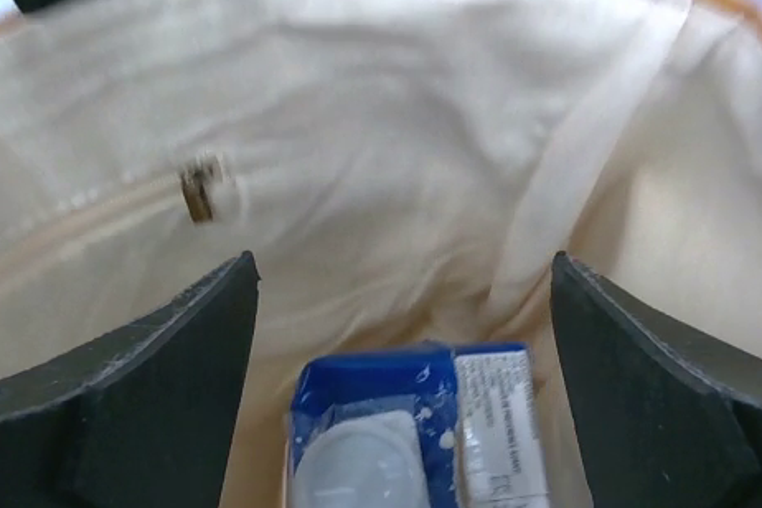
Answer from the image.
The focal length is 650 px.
(1) distance left right from fingers to the canvas bag located at <423, 121>?
Solution: right by 0.6 cm
